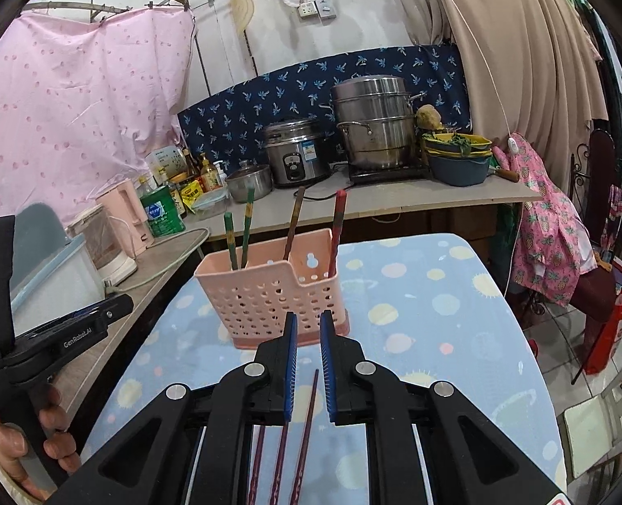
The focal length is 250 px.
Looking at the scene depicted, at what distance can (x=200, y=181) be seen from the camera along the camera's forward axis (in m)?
1.087

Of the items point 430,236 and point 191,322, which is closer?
point 191,322

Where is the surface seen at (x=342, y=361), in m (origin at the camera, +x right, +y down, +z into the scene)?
(0.011, 0.039, 0.084)

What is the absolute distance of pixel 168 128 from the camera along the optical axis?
1034 mm

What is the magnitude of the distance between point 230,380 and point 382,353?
286mm

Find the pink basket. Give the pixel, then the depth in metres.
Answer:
[273,298], 0.317 metres

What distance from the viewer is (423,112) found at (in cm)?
77.8

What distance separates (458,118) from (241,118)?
100.7cm

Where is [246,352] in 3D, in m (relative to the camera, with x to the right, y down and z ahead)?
(-0.101, 0.156, 0.366)

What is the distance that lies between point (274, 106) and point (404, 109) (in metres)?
0.627

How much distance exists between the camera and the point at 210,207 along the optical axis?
0.882m

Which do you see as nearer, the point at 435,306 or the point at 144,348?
the point at 435,306

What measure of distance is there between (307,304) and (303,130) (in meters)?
0.760

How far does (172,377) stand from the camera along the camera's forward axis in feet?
1.112

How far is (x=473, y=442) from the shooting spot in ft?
0.145

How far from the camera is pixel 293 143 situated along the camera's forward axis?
2.865ft

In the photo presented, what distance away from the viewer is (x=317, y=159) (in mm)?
928

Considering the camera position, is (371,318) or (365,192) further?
(365,192)
